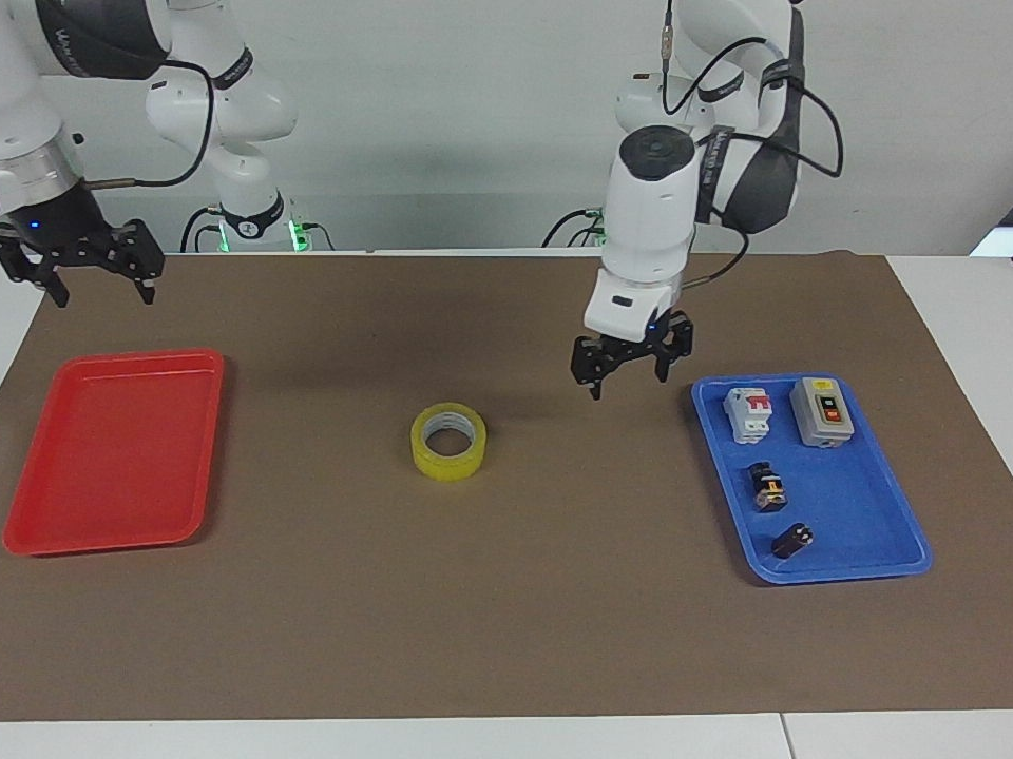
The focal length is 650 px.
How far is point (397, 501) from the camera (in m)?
0.94
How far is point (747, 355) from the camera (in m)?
1.11
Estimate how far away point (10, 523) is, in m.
0.88
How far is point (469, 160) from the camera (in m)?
1.82
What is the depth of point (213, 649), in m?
0.82
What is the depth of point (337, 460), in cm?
98.0
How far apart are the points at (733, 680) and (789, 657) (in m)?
0.08
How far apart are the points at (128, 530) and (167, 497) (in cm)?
6.6
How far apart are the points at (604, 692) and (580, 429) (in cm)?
38.0
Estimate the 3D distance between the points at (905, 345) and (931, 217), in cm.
125.0
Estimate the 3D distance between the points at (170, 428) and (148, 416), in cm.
4.8
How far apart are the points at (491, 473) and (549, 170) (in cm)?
116.6
